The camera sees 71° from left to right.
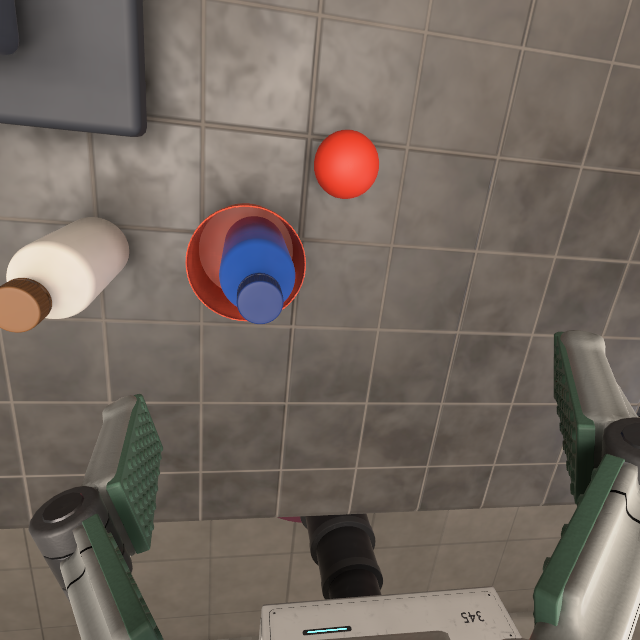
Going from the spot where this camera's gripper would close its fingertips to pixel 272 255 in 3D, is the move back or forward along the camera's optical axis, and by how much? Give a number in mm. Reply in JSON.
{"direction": "forward", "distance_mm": 146}

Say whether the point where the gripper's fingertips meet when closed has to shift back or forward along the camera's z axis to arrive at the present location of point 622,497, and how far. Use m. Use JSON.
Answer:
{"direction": "back", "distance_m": 0.074}

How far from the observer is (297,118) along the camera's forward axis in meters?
0.38

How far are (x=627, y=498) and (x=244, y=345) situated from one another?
15.51 inches

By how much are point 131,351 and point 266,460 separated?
7.59 inches

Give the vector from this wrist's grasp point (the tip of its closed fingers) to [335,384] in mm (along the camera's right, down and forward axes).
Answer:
(9, 45, 332)

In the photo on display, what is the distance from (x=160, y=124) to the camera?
1.212ft

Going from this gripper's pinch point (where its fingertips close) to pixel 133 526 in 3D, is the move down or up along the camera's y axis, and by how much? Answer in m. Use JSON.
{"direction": "down", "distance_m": 0.029}

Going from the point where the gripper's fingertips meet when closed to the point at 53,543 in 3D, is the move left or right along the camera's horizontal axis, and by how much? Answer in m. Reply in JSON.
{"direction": "left", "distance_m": 0.068}

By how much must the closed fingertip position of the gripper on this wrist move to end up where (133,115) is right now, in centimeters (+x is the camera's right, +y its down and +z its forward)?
(-14.1, -17.1, 16.4)

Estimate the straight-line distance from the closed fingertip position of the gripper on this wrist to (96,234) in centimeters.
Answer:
27.6

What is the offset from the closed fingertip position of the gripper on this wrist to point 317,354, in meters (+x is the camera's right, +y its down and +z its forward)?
(-0.011, 0.011, 0.315)

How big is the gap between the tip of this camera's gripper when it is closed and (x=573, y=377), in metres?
0.07

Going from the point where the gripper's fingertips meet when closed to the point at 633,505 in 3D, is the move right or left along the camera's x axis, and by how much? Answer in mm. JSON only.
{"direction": "right", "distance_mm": 52}

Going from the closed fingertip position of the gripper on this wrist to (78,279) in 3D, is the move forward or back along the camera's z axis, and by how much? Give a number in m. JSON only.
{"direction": "forward", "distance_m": 0.137}

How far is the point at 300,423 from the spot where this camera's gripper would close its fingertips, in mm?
357

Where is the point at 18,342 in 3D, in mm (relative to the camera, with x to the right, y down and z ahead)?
(-281, 21, 418)

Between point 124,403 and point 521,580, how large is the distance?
234.5 centimetres

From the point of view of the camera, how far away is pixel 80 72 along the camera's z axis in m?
0.30

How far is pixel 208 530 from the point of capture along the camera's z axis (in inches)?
62.97
